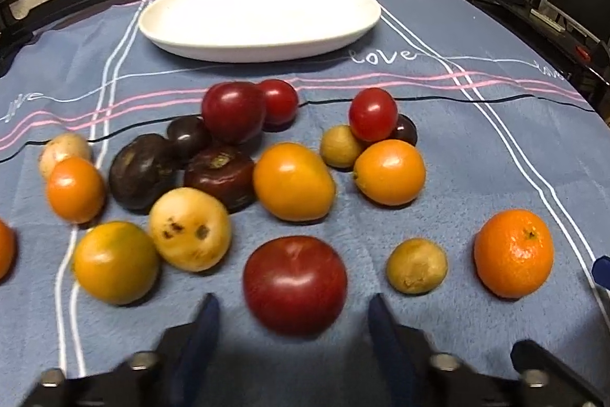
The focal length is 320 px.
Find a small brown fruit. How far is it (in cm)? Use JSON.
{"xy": [416, 265], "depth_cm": 13.2}
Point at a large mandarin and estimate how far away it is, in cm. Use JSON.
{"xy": [514, 253], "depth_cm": 12.3}
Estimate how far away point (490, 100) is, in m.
0.232
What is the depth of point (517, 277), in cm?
12.2
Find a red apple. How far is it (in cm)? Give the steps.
Pixel: (296, 285)
Endpoints: (243, 287), (347, 287)
Size in the image = 347 - 243 = 104 px
Actual size ≈ 3.9 cm
Distance = focal length · actual size / size in the image = 320 · 3.9 / 104 = 12.0 cm
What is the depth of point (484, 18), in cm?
35.9
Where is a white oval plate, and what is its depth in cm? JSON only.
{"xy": [261, 14], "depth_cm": 31.7}
